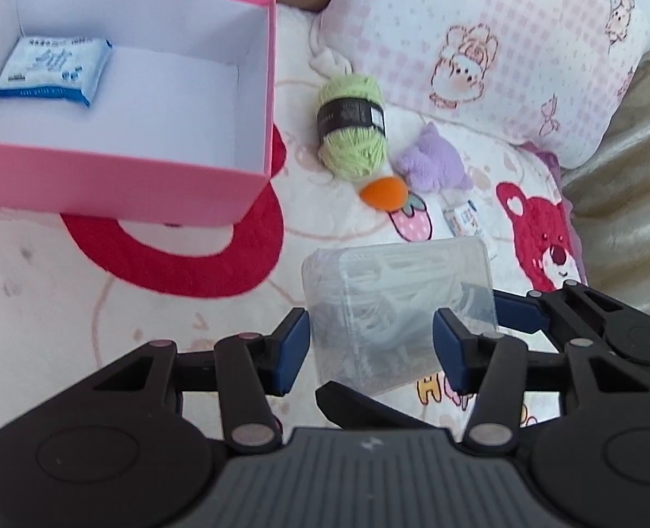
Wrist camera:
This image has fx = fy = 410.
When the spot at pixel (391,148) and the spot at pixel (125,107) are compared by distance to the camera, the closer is the spot at pixel (125,107).
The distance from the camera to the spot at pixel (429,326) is 158 mm.
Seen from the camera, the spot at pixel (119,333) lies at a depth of 295 mm.
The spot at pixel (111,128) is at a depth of 337 mm.
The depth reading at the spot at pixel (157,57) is 376 mm.
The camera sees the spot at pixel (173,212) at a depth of 321 mm.
